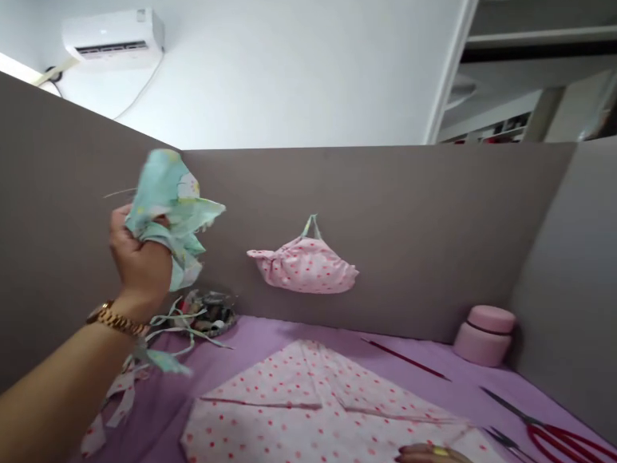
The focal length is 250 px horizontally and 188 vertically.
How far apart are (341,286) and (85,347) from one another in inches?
20.24

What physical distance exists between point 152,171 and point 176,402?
491 mm

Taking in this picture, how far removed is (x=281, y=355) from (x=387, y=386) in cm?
20.6

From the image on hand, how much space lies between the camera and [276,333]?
63.3 cm

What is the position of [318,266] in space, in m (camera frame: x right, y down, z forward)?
(0.018, 0.102, 0.575)

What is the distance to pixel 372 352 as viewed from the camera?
0.653 m

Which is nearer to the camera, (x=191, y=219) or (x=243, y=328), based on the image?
(x=191, y=219)

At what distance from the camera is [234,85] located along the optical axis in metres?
1.967

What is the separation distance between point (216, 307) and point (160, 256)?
524mm

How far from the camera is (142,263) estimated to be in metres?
0.189

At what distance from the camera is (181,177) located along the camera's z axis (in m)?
0.225

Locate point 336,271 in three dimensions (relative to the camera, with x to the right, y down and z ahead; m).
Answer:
(0.055, 0.117, 0.587)

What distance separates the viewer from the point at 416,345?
0.733m

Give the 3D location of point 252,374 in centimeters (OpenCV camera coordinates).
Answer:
(-10.4, 37.3, 46.6)

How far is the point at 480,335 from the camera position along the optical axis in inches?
28.01

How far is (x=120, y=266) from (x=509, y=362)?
869 millimetres

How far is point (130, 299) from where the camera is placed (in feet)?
0.591

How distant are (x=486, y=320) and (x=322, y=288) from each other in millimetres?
381

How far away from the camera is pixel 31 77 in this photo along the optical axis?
144.0cm
